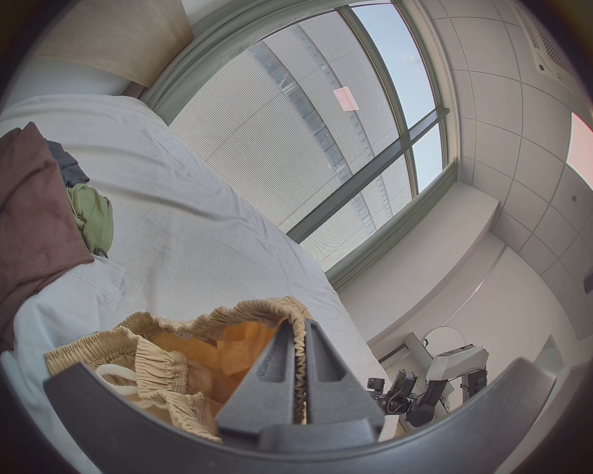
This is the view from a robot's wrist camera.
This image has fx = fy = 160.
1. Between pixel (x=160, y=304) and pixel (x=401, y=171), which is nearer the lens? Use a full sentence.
Weighing pixel (x=401, y=171) against pixel (x=160, y=304) for camera distance, the nearer is pixel (x=160, y=304).
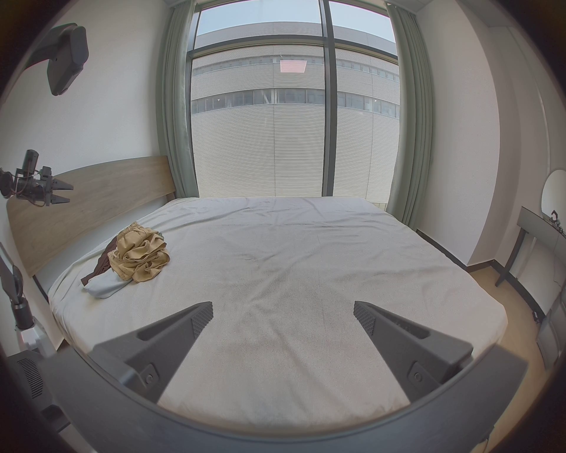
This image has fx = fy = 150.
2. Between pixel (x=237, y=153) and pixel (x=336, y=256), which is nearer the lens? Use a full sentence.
Weighing pixel (x=336, y=256) against pixel (x=237, y=153) for camera distance, the nearer is pixel (x=336, y=256).
